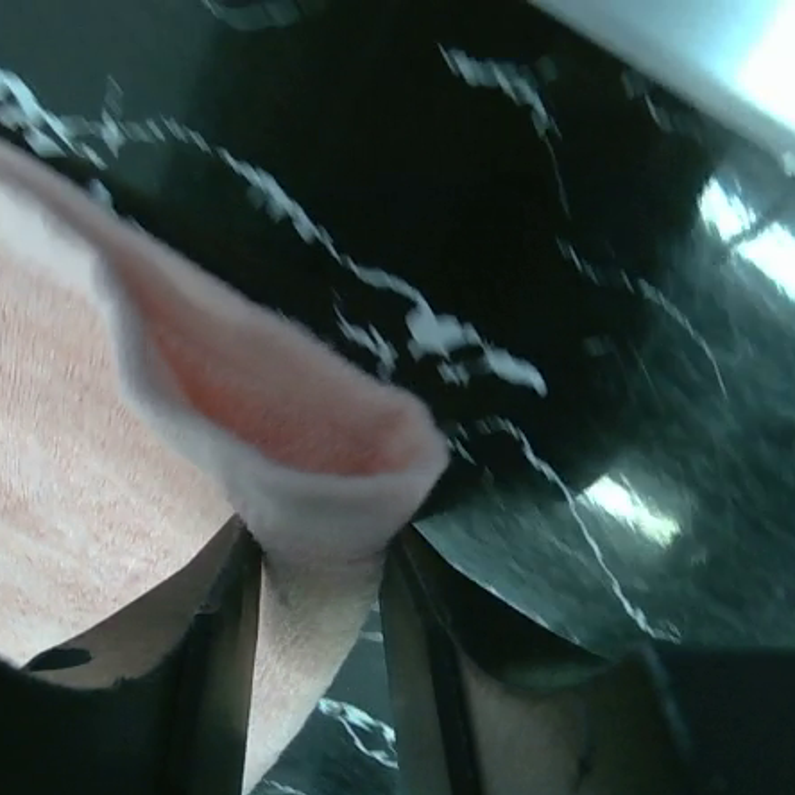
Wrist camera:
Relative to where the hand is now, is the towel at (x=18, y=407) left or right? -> left
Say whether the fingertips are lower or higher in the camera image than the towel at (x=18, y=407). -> lower
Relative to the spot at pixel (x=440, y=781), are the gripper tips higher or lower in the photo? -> higher
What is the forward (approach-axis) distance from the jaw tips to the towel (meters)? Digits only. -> 0.032
